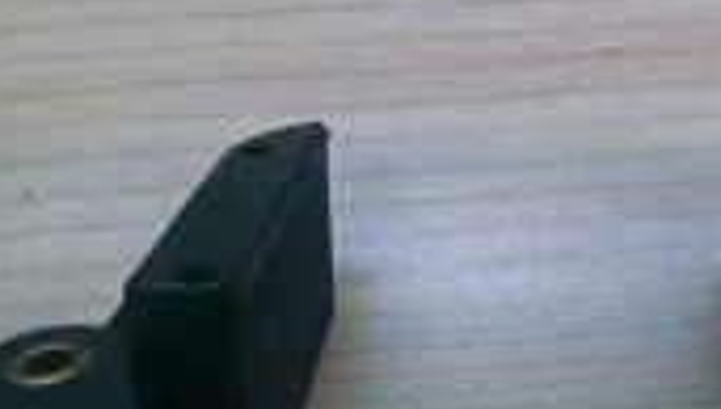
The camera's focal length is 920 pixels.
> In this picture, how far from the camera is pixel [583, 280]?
Approx. 10.8 centimetres
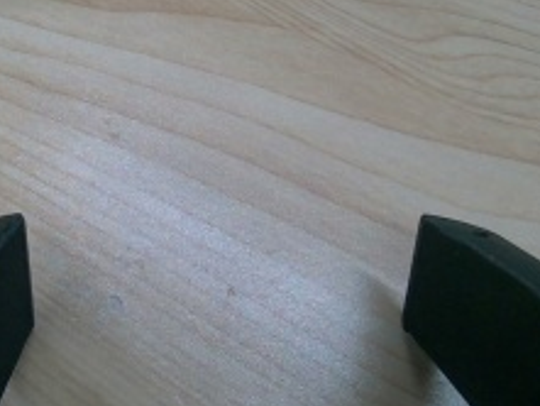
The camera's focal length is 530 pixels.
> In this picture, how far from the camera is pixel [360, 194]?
Approx. 12.1 centimetres
